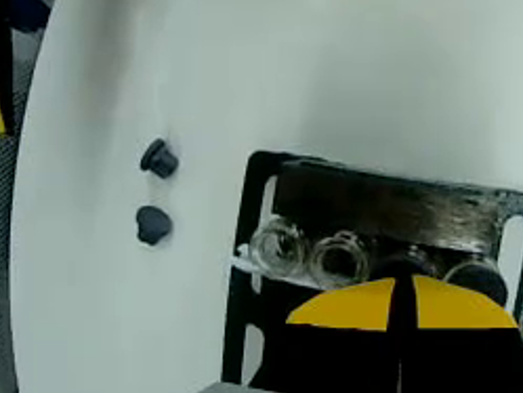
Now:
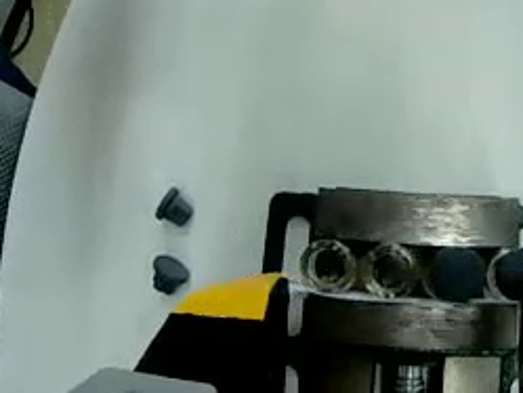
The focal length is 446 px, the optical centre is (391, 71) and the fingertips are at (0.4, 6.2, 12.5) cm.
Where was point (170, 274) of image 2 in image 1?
[152, 225]
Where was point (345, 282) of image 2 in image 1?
[294, 266]
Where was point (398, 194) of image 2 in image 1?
[367, 176]
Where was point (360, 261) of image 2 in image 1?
[312, 246]
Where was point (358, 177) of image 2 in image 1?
[349, 144]
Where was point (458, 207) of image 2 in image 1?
[430, 199]
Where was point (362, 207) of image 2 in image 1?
[325, 186]
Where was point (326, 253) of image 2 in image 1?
[282, 235]
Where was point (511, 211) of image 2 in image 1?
[489, 209]
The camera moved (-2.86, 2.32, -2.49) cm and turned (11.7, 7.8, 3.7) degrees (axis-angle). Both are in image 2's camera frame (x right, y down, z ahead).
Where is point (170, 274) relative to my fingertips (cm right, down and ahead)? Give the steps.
Same point in image 1: (152, 225)
Lens distortion: noticeable, but triangulation still works here
Without the rotation = (152, 225) rotated by (-11.7, -7.8, -3.7) degrees = (50, 379)
Shift in x = 50 - 170 = -120 px
Pixels from centre = 50 - 391 = -341 px
Depth = (focal length · move right - pixels from centre · move ahead) / shift = (446 · (-2.86) - (-341) · (-2.49)) / (-120) = (-1275.56 - 849.09) / (-120) = -2124.65 / (-120) = 17.7 cm
Right of the camera ≈ -10.5 cm
Down from the camera ≈ 9.6 cm
From the fingertips = (right, down, depth) - fingertips = (-10.5, 9.6, 17.7) - (0.4, 6.2, 12.5) = (-10.9, 3.4, 5.2) cm
If I closed now, would that point be between the fingertips? no
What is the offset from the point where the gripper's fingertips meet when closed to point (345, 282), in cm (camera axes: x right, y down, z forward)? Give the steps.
Same point in image 1: (294, 266)
Lens distortion: noticeable, but triangulation still works here
Without the rotation = (294, 266) rotated by (-11.7, -7.8, -3.7) degrees = (229, 408)
Shift in y = 408 - 282 = 126 px
Pixels from centre = 408 - 71 = 337 px
Depth = (focal length · move down - pixels from centre · move ahead) / shift = (446 · 2.32 - 337 · (-2.49)) / 126 = (1034.72 - (-839.13)) / 126 = 1873.85 / 126 = 14.9 cm
Right of the camera ≈ -1.7 cm
Down from the camera ≈ 7.7 cm
From the fingertips = (right, down, depth) - fingertips = (-1.7, 7.7, 14.9) - (0.4, 6.2, 12.5) = (-2.1, 1.5, 2.4) cm
If I closed now, would that point be between the fingertips? no
